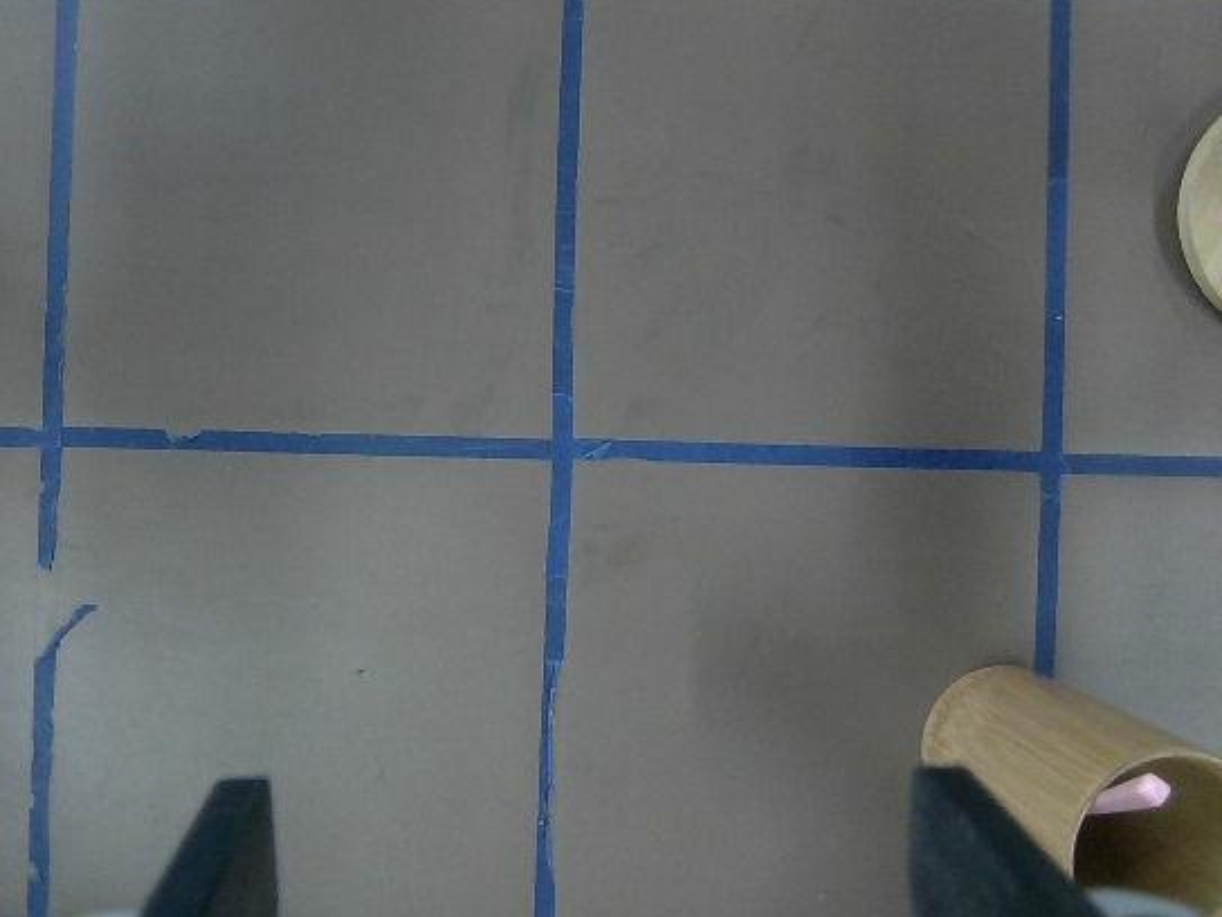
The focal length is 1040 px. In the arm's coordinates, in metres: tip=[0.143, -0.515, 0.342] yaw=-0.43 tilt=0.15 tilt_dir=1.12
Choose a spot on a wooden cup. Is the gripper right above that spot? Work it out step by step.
Wooden cup: at (1045, 747)
Spot straight below the gripper: (535, 574)
Gap right in the image ≈ 0.201 m
Gap up in the image ≈ -0.064 m
Image right, in the arm's axes = (cos(yaw), sin(yaw)) = (cos(-0.43), sin(-0.43)) = (0.909, -0.417)
Image up, in the arm's axes = (-sin(yaw), cos(yaw)) = (0.417, 0.909)
Move = gap right × image right + gap up × image up = 0.201 × (0.909, -0.417) + (-0.064) × (0.417, 0.909) = (0.156, -0.142) m
New position = tip + move = (0.143, -0.515) + (0.156, -0.142) = (0.299, -0.657) m
Length of the move = √(0.156² + (-0.142)²) = 0.211 m
Lined up (within 0.02 m)? 0.211 ≥ 0.02, so no
